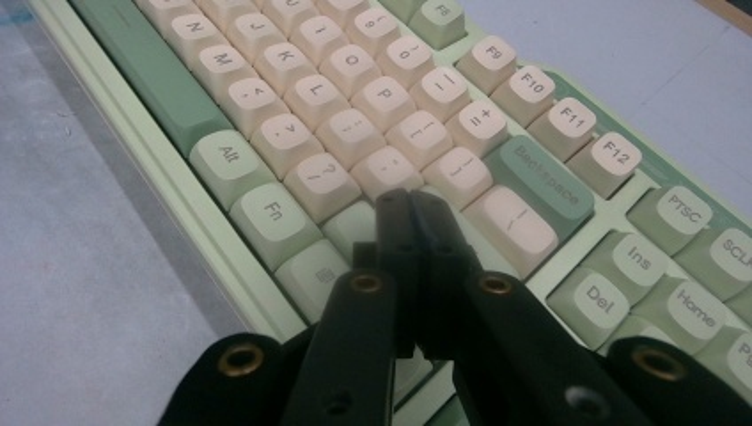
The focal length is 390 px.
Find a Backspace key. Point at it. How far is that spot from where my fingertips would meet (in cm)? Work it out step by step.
Where the fingertips would meet: at (405, 235), depth: about 11.2 cm
Backspace key: at (540, 181), depth: about 12.3 cm
Ahead = object depth - fingertip depth = 12.3 - 11.2 = 1.1 cm
Right of the fingertips: about 4.4 cm
Down from the fingertips: about -1.6 cm
Total distance = sqrt(ahead^2 + right^2 + down^2) = sqrt(1.1^2 + 4.4^2 + (-1.6)^2) = 4.8 cm
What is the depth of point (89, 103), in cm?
14.7
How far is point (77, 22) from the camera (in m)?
0.138
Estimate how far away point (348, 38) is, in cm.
14.9
